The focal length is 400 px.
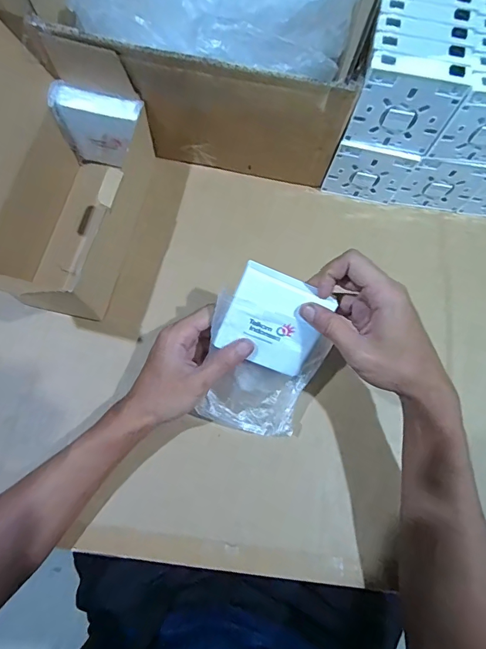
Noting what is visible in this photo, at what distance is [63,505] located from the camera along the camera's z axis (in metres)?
0.347

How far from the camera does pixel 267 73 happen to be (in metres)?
0.355

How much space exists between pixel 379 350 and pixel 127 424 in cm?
22.4

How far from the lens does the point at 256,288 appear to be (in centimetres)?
34.0

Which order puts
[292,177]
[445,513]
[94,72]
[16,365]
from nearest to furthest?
1. [445,513]
2. [94,72]
3. [16,365]
4. [292,177]

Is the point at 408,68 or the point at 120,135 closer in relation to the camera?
the point at 408,68

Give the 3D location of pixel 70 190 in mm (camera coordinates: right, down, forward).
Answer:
(-209, -162, 481)

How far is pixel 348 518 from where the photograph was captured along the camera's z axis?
15.80 inches

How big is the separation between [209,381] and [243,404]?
5.5cm

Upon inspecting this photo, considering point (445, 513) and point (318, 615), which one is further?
point (318, 615)

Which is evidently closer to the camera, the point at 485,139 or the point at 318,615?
the point at 485,139

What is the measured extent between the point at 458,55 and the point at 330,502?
428 mm

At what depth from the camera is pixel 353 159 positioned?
0.438 metres

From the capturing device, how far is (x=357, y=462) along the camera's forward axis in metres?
0.424

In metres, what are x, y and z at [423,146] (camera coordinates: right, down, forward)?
(0.185, -0.182, 0.405)

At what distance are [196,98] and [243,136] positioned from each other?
0.221 ft

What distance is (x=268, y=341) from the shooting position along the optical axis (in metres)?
0.363

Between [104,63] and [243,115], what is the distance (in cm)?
14.1

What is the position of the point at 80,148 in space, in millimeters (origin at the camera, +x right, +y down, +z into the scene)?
(-188, -204, 461)

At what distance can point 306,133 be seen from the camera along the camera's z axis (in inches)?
16.51

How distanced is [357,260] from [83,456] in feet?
0.940

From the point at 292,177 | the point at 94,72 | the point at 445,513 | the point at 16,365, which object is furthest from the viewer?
the point at 292,177

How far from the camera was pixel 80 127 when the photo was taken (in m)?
0.426
